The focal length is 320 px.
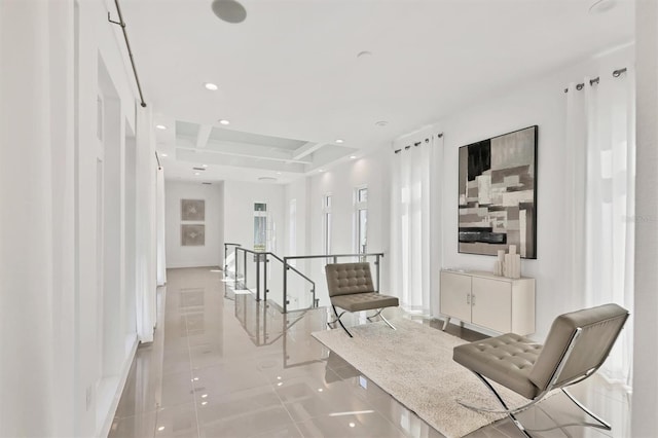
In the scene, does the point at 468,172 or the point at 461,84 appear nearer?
the point at 461,84

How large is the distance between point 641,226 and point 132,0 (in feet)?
10.3

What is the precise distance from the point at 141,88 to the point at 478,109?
418 centimetres

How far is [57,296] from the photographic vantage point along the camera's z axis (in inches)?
47.3

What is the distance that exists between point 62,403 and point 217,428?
4.28 feet

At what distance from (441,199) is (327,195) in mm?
4307

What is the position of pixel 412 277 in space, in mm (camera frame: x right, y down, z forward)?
(1407, 976, 5293)

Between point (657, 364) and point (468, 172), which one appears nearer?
point (657, 364)

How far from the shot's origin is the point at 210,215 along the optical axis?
11.3 metres

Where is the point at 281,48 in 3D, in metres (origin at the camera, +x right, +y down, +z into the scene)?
(-0.44, -1.57, 2.90)

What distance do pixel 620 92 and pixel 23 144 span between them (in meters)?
4.18

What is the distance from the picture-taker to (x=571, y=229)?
3164mm

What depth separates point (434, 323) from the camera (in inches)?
184

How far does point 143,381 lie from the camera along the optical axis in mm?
2838

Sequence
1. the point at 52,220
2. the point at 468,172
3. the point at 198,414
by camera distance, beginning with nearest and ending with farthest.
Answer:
the point at 52,220 → the point at 198,414 → the point at 468,172

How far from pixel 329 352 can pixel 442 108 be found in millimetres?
3501

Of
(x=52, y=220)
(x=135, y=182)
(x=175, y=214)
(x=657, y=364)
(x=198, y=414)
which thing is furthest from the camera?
(x=175, y=214)

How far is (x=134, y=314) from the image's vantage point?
367 cm

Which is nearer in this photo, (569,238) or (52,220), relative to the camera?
(52,220)

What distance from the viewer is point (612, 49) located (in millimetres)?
2916

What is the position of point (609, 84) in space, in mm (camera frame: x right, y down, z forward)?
(2619, -1254, 2945)

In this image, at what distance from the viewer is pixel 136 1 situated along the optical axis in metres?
2.31

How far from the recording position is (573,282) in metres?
3.13
